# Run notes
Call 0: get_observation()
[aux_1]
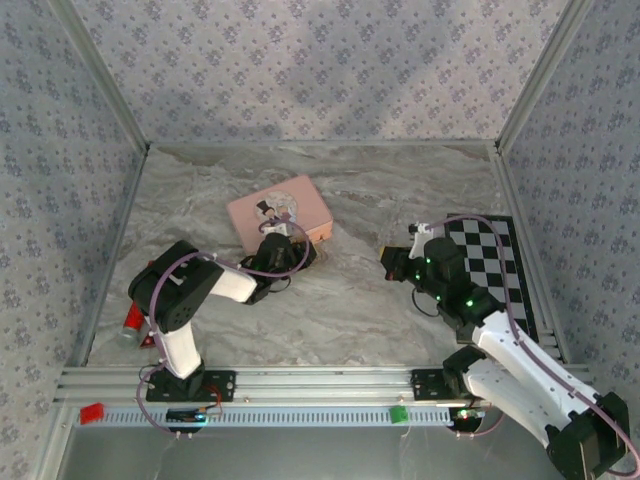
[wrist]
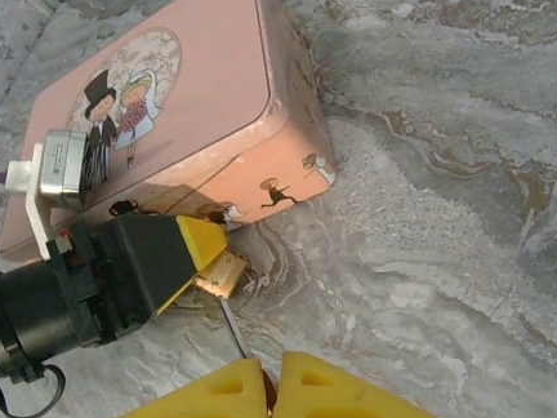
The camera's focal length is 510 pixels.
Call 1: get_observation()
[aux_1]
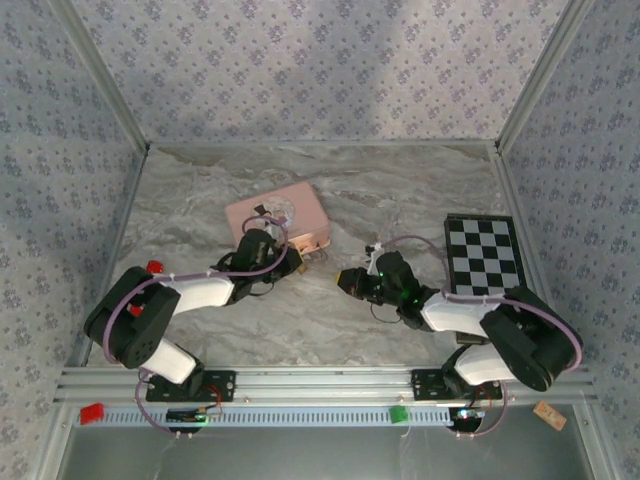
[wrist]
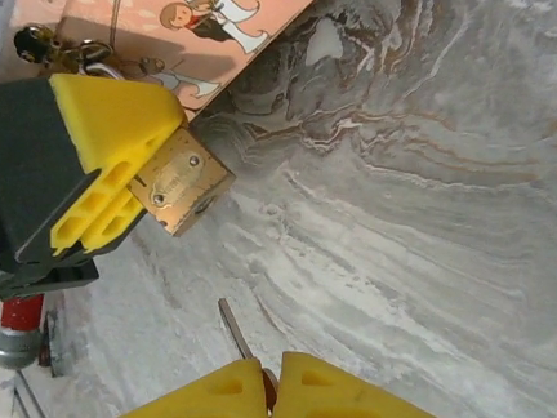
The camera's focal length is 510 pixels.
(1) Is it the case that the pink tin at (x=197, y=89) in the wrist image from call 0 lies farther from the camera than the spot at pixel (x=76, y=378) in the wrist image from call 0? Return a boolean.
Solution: false
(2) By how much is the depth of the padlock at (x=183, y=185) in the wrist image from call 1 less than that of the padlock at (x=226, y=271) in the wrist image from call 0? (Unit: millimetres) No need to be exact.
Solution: 157
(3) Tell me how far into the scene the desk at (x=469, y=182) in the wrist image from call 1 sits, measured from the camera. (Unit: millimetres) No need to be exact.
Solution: 141
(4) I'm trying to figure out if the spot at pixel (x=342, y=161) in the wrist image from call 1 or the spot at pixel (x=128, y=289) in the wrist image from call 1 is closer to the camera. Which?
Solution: spot at pixel (x=342, y=161) in the wrist image from call 1
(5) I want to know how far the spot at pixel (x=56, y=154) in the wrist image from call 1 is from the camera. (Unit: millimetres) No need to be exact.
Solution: 152
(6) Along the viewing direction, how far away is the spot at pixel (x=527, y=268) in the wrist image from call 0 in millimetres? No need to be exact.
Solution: 253
